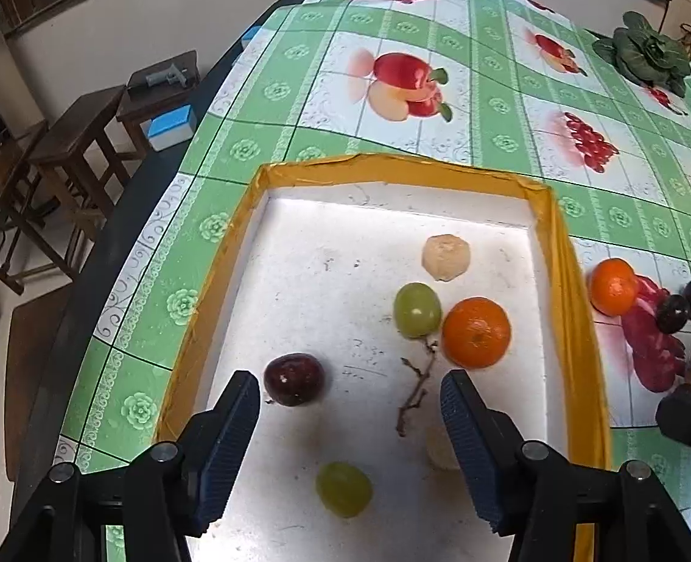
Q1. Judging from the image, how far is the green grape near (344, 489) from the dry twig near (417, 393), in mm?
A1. 63

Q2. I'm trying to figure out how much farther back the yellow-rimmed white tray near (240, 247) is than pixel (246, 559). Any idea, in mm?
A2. 71

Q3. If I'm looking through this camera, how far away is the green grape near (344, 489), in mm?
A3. 144

